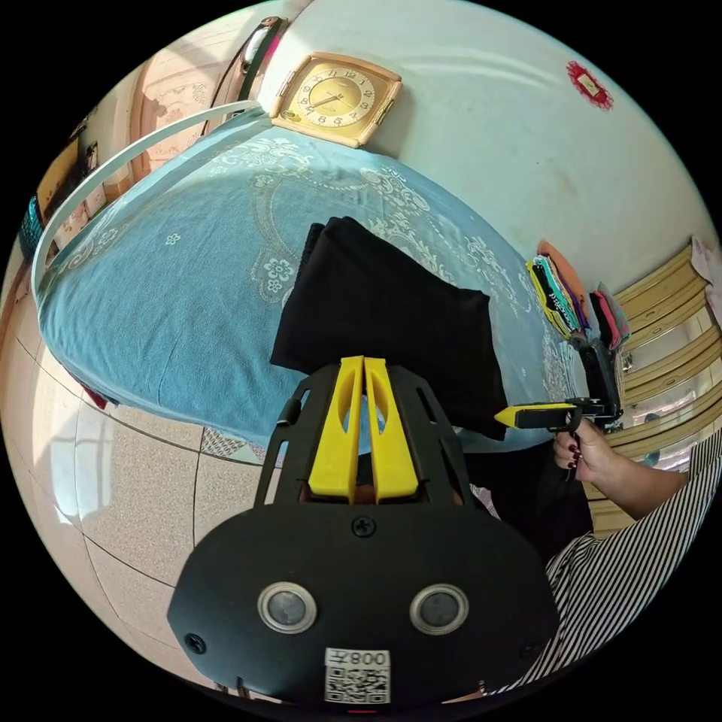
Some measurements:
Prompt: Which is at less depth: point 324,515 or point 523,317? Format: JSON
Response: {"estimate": "point 324,515"}

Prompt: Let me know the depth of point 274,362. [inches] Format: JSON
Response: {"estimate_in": 9.7}

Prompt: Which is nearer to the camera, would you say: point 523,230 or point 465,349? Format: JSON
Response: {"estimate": "point 465,349"}

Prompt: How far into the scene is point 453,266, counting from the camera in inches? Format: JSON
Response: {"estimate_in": 24.0}

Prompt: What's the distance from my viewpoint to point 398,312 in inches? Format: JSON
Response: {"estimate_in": 14.6}

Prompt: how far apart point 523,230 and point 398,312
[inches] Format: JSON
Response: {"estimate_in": 58.1}

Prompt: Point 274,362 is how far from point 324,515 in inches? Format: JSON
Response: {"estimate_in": 8.9}

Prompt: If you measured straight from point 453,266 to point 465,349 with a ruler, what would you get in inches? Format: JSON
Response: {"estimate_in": 13.0}

